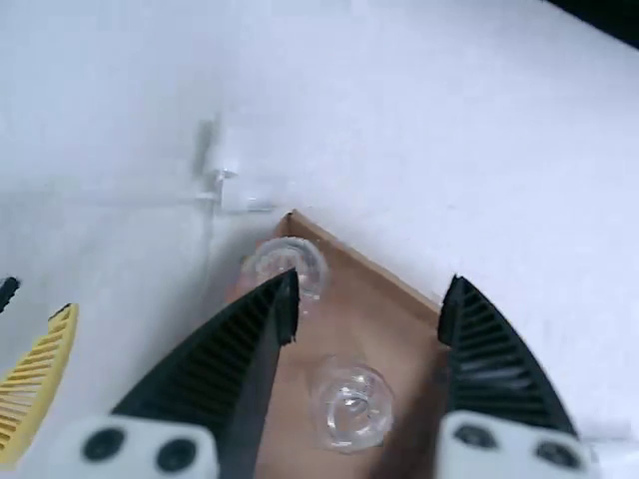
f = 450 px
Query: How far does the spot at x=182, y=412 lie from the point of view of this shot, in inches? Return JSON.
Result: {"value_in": 3.3}
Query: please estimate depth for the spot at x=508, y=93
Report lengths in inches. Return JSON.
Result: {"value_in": 12.7}
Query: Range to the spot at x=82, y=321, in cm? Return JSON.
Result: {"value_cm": 29.2}
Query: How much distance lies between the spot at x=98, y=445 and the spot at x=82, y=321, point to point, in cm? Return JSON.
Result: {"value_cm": 25.2}
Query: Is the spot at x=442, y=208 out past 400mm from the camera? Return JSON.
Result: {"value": false}
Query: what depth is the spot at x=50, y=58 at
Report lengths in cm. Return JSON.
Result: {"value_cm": 32.8}
